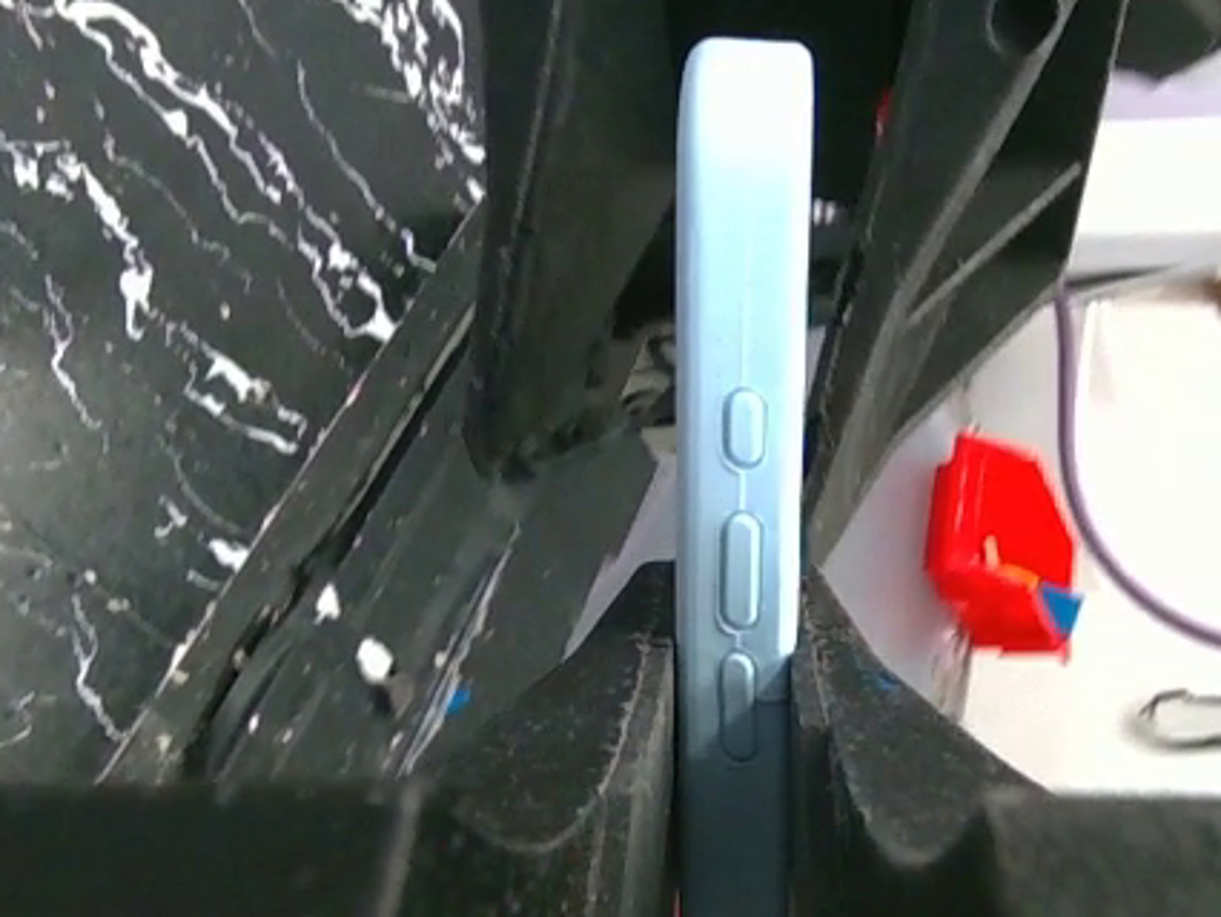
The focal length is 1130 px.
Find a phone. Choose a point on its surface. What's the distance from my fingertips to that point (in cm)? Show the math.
Where the fingertips would meet: at (733, 585), depth ≈ 14.9 cm
Phone: at (746, 95), depth ≈ 10.0 cm
Forward = object depth - fingertip depth = 10.0 - 14.9 = -4.9 cm
Right of the fingertips ≈ 0.2 cm
Down from the fingertips ≈ -4.9 cm
Total distance = sqrt(forward^2 + right^2 + down^2) = sqrt((-4.9)^2 + 0.2^2 + (-4.9)^2) = 6.9 cm
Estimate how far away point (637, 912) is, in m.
0.07
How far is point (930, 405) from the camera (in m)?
0.18
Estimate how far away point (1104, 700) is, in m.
2.34
